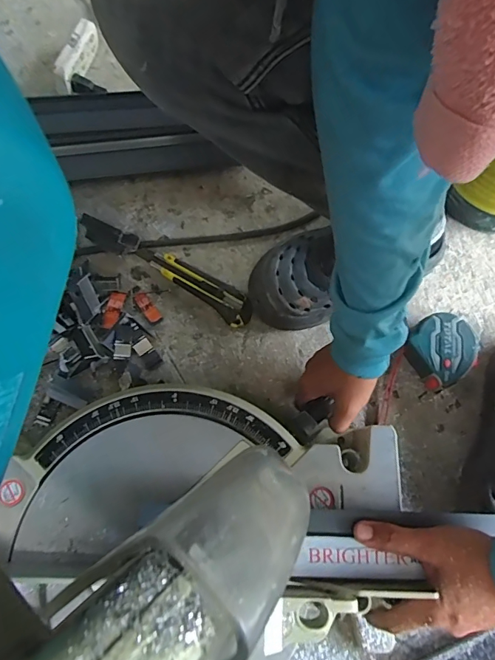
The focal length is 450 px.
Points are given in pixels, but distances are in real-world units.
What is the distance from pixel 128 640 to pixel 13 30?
37.18 inches

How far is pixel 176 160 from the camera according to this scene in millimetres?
619

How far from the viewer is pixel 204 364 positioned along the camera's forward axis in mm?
560

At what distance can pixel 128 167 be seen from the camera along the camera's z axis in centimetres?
60.8

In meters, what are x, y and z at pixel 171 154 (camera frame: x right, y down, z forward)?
(-0.104, -0.240, 0.612)

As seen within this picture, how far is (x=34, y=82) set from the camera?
0.733 meters

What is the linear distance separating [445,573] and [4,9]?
3.322 ft

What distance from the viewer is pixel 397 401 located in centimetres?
55.6

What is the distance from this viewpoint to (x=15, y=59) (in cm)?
73.8

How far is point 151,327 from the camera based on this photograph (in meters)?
0.572

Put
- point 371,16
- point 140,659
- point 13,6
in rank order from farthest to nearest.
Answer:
point 13,6 > point 371,16 > point 140,659

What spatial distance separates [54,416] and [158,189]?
1.120 ft

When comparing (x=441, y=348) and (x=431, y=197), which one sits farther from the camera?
(x=441, y=348)

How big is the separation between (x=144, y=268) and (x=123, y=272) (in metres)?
0.030

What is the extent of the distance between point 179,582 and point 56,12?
942 millimetres

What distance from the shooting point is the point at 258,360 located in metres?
0.566

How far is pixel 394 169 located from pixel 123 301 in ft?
1.295

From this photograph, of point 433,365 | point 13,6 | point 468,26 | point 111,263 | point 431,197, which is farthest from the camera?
point 13,6

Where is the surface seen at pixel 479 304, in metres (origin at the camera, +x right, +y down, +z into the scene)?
(0.314, -0.035, 0.605)

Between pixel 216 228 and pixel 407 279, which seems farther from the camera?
pixel 216 228

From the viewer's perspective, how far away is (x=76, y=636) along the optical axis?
79mm

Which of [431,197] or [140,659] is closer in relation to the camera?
[140,659]

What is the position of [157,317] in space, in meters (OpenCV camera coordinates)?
(-0.115, -0.016, 0.574)
